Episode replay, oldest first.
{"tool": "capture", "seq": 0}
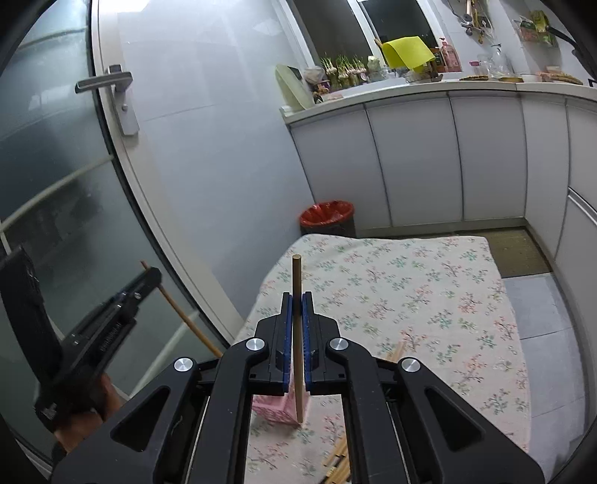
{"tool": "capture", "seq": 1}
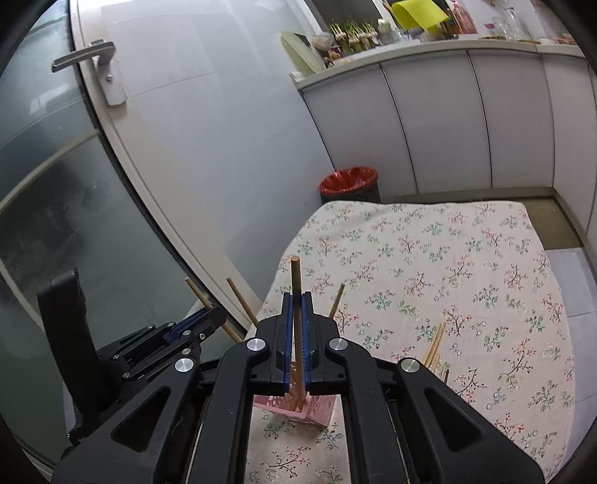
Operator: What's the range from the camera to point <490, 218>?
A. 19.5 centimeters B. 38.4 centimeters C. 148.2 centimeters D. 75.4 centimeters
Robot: B
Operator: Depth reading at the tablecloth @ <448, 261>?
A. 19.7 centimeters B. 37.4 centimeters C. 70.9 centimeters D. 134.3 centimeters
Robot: B
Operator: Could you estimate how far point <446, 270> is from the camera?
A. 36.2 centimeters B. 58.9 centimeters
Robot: A
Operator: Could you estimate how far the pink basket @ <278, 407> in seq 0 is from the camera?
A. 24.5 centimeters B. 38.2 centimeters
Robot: A
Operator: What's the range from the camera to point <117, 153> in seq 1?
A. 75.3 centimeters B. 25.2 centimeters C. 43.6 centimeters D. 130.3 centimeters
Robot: B
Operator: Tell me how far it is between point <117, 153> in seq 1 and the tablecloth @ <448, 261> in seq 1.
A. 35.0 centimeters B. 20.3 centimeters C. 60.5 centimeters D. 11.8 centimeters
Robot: C
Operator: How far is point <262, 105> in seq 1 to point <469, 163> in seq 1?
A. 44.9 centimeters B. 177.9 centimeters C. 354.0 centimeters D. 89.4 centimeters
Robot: D
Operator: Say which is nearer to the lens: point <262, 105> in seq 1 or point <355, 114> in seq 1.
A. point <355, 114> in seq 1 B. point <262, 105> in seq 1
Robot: B
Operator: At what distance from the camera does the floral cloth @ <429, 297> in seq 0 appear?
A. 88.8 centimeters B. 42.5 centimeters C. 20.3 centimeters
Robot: B
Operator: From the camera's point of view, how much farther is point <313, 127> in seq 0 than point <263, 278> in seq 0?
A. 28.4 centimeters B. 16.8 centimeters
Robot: B
